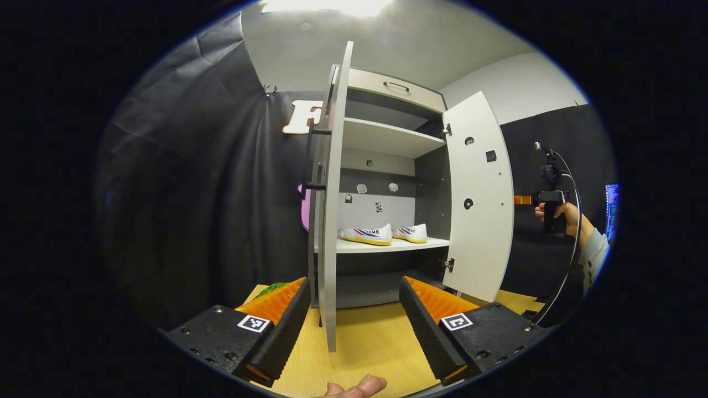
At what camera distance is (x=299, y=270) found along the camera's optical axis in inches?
34.97

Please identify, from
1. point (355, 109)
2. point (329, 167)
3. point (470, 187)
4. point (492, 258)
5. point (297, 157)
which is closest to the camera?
point (329, 167)

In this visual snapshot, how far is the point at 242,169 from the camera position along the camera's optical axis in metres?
0.83

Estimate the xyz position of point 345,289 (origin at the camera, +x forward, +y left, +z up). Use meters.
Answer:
(0.560, 0.030, -0.360)

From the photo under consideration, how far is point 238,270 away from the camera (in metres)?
0.73

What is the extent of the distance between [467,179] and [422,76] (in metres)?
1.89

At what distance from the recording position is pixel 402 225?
82.3 centimetres

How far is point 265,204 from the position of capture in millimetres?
898

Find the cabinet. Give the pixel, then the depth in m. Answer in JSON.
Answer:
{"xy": [387, 138], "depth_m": 0.668}

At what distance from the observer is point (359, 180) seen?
0.80 metres

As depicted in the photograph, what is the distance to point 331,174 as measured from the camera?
21.4cm

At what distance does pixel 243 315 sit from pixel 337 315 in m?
0.58

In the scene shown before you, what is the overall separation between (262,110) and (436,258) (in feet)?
4.58

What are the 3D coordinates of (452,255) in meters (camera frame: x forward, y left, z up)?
(0.542, -0.358, -0.226)

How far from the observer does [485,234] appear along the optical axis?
0.42 meters

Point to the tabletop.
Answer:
(365, 342)

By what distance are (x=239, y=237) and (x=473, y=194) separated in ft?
3.54

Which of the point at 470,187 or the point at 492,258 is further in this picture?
the point at 470,187

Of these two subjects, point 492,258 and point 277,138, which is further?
point 277,138
